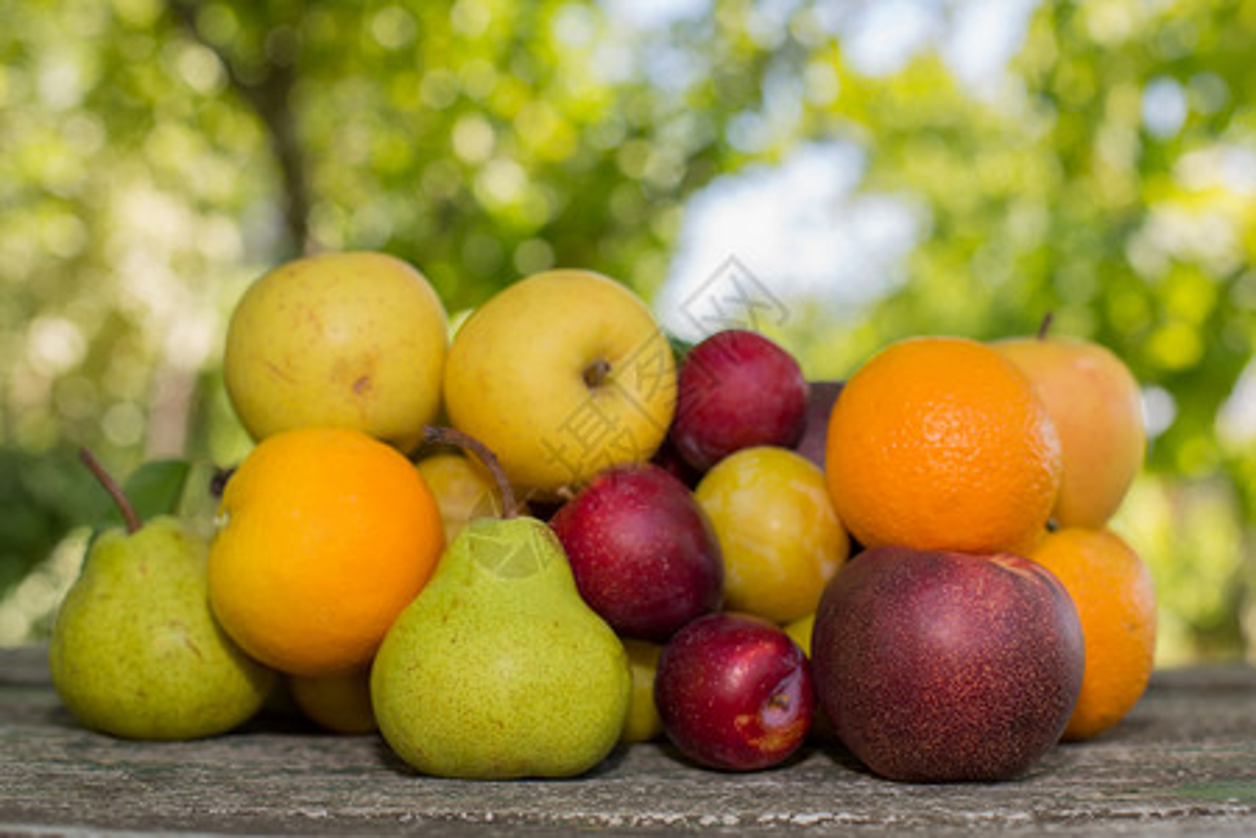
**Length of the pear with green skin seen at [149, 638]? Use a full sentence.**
From one end to the other, the pear with green skin seen at [149, 638] is roughly 9.8 centimeters.

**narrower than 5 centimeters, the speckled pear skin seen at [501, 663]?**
No.

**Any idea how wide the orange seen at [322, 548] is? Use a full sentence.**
The true width of the orange seen at [322, 548] is 7.5 centimeters.

